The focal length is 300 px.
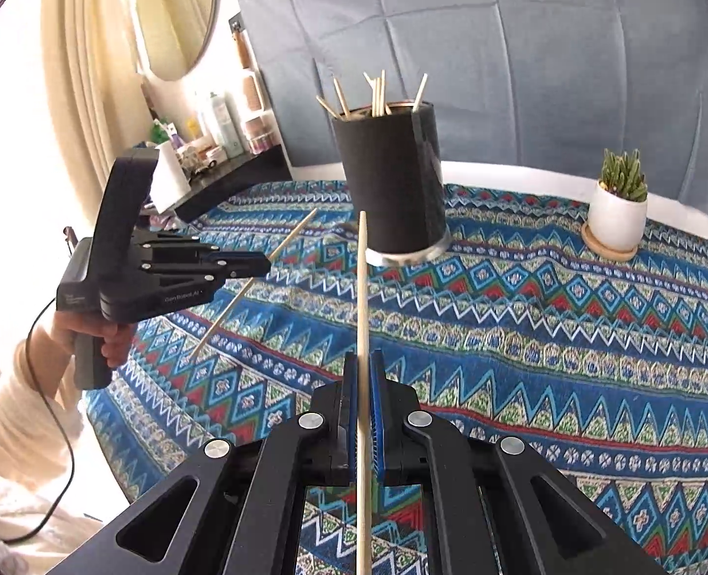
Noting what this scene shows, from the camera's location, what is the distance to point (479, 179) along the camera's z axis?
1.699 ft

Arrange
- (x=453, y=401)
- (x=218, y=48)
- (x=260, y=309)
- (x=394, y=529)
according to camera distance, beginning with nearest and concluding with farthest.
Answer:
(x=394, y=529)
(x=453, y=401)
(x=260, y=309)
(x=218, y=48)

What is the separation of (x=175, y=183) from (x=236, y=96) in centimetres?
31.6

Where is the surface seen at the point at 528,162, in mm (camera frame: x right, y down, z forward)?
(311, -223, 441)

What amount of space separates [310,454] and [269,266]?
0.215 metres

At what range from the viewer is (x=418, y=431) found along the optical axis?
7.2 centimetres

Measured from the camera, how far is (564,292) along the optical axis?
0.242 meters

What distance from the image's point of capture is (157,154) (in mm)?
135

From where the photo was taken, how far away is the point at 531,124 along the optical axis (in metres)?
0.391

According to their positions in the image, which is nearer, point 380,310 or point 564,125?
point 380,310

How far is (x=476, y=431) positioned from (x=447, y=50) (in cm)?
54.7

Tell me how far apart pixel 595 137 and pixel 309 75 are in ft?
1.946

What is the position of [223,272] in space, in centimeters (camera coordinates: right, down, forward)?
(-9.8, -1.1, 21.2)

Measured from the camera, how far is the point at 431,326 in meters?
0.255

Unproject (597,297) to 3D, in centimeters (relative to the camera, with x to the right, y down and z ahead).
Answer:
(23.8, 1.0, 22.4)

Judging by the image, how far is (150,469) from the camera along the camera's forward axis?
7.49 inches

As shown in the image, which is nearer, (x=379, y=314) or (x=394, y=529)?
(x=394, y=529)

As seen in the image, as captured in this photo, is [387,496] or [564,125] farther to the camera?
[564,125]

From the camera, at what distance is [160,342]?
32.2 centimetres

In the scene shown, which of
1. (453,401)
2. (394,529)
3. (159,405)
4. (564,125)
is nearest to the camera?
(394,529)

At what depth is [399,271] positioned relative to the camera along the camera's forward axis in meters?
0.323

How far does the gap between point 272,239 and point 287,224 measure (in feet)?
0.147

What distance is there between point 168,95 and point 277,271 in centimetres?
103.8
